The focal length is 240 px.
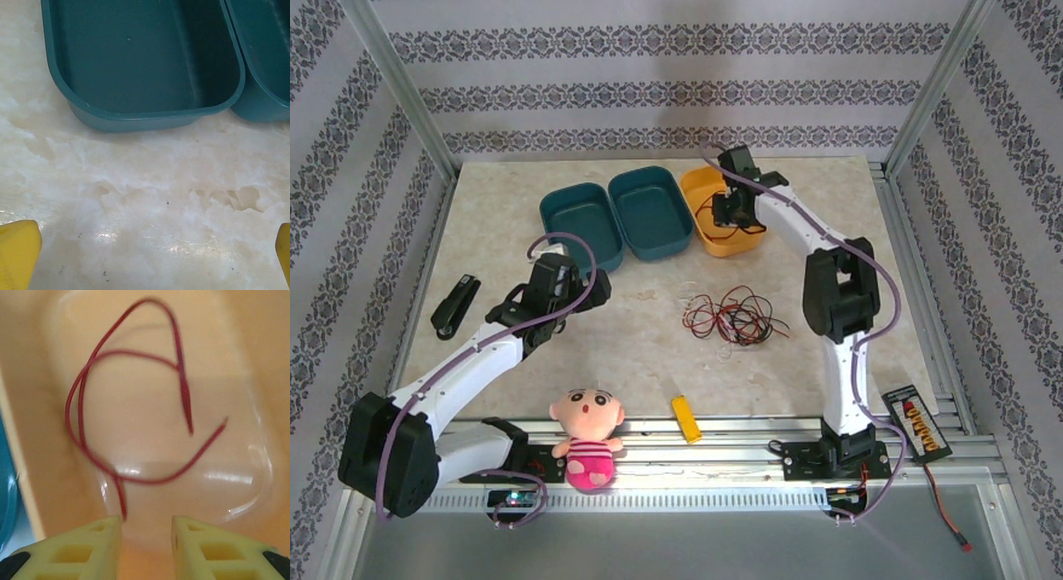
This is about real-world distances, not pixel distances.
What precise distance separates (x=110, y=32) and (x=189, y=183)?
18.3 centimetres

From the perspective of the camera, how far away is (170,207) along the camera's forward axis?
0.732 feet

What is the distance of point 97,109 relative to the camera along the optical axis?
0.542 ft

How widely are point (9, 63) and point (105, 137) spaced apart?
0.367ft

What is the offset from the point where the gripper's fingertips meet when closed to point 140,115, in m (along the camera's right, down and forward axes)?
(-0.009, -0.056, 0.076)

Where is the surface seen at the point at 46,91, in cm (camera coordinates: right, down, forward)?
(-9.2, -5.0, 22.7)

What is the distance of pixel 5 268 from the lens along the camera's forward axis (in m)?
0.077

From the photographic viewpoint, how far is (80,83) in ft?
0.769

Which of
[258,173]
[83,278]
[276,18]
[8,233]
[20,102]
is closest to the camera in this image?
[8,233]

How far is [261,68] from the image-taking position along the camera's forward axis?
12.02 inches

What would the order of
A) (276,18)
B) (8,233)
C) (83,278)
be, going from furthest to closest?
(276,18)
(83,278)
(8,233)

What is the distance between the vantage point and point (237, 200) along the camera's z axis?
24.3cm

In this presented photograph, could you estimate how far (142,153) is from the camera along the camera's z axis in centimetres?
23.2

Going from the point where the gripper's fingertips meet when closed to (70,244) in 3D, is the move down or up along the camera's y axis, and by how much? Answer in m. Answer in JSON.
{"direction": "down", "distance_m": 0.045}

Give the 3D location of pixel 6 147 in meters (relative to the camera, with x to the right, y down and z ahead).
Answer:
(-0.116, 0.002, 0.204)

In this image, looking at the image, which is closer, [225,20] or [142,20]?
[225,20]

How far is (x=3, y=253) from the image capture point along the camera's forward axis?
7.5 centimetres

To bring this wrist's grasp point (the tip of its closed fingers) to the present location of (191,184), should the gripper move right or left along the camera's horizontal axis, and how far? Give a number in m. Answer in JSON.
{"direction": "right", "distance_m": 0.041}

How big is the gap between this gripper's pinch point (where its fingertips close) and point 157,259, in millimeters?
130

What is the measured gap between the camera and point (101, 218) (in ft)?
0.673

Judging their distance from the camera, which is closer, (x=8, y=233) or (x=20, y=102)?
(x=8, y=233)

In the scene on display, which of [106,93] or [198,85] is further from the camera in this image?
[198,85]

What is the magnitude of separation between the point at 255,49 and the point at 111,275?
0.319 metres

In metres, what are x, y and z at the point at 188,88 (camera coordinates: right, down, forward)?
(0.049, -0.064, 0.264)

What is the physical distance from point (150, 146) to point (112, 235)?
89 mm

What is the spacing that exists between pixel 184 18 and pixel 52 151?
0.216 meters

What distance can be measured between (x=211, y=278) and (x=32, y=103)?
0.753 ft
